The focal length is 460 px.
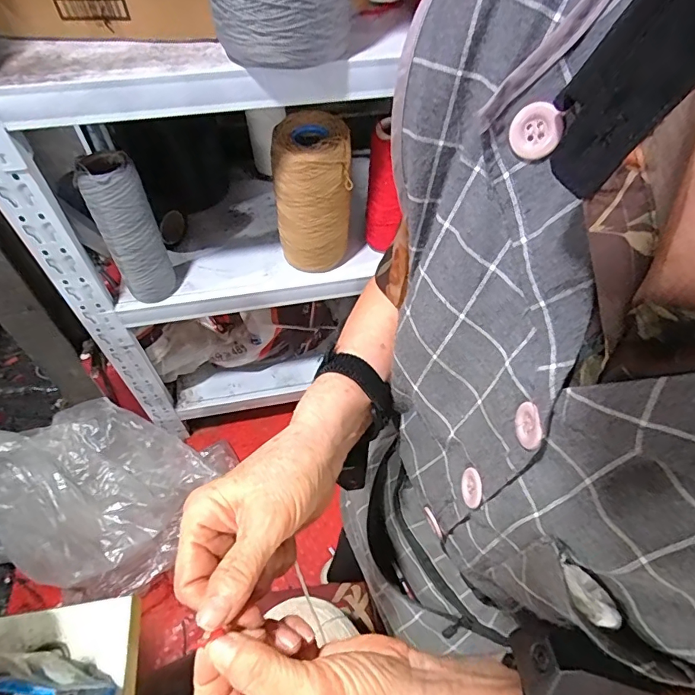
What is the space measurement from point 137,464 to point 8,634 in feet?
2.70

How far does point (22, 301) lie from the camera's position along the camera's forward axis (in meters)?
1.05

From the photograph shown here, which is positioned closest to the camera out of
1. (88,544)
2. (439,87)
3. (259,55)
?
(439,87)

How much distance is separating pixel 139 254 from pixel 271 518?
0.78 metres

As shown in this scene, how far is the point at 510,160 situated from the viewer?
226 mm

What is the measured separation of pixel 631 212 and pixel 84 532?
1302 millimetres

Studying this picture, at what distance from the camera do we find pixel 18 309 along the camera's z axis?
1088 millimetres

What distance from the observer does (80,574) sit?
106.8 cm

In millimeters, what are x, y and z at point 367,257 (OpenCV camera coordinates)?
(48, -209, 1083)

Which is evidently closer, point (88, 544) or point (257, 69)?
point (257, 69)

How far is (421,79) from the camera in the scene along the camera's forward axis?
0.24 meters

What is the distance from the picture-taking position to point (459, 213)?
25.6cm

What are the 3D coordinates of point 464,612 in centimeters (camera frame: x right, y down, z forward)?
(9.6, 21.8, 38.2)

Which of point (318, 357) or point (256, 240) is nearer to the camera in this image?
point (256, 240)

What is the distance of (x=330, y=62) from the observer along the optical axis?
649 millimetres

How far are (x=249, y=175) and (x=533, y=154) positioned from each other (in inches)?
45.15

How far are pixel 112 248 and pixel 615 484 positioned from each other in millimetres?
898

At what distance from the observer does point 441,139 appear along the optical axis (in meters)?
0.26

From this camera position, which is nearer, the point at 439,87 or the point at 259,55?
the point at 439,87

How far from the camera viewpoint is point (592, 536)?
0.21 meters

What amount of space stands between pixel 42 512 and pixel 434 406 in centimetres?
114.1

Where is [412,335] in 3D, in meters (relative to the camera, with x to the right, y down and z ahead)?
(0.042, -0.008, 0.302)

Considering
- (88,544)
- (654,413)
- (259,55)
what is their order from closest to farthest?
(654,413) < (259,55) < (88,544)
